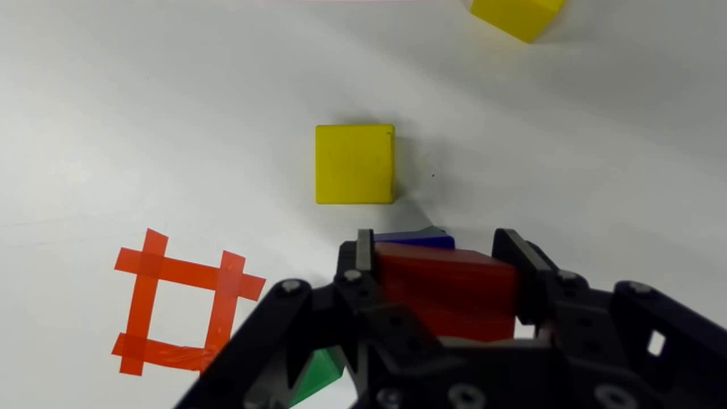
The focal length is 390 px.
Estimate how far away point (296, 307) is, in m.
0.108
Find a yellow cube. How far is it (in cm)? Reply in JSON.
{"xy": [354, 146], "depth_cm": 23.9}
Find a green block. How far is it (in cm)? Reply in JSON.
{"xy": [324, 372], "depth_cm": 24.1}
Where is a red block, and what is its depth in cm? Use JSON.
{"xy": [455, 286], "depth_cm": 14.2}
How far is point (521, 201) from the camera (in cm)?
28.0
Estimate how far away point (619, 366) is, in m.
0.078
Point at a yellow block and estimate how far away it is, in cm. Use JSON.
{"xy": [521, 17], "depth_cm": 25.4}
